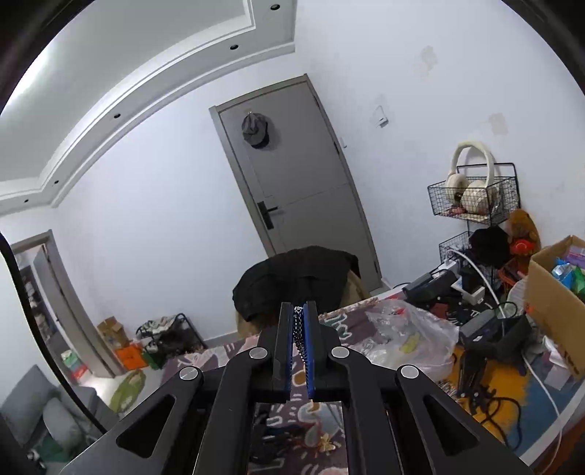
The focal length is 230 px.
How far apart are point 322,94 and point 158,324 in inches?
98.81

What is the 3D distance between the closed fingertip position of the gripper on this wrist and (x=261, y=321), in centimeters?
78.1

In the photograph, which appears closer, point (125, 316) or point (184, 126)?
point (184, 126)

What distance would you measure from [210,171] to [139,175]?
73.9 cm

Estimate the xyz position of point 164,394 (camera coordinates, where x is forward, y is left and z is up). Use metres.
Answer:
(0.051, 0.041, -0.045)

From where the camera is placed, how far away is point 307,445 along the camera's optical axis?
0.298 metres

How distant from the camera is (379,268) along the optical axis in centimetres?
196.9

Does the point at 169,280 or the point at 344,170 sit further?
the point at 169,280

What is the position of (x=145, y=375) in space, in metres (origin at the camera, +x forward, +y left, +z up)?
(1.864, 1.720, -1.412)

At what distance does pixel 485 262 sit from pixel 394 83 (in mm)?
730

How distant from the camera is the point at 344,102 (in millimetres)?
1188

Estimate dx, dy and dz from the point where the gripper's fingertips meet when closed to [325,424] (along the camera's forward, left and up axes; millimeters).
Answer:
(205, -55, -292)

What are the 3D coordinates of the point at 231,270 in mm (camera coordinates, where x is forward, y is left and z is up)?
(1911, 562, -161)

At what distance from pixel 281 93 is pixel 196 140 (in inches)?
32.27

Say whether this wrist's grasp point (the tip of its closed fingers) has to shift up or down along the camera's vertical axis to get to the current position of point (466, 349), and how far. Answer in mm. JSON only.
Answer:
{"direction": "down", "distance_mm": 121}

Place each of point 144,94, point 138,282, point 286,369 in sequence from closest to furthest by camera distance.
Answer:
point 286,369
point 144,94
point 138,282

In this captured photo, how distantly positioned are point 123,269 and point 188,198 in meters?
1.083

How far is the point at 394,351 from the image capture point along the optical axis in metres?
0.368

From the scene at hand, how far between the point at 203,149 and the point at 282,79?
2.967 ft

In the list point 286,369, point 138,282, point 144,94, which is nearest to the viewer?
point 286,369

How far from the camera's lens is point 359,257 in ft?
6.438

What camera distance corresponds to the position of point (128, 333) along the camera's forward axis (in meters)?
2.028

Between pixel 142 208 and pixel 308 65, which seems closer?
pixel 308 65

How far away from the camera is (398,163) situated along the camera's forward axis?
37.77 inches

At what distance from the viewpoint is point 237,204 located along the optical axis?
69.90 inches

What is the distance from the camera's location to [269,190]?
1.756m

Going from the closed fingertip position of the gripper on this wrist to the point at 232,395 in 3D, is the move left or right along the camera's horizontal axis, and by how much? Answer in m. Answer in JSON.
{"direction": "left", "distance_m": 0.019}
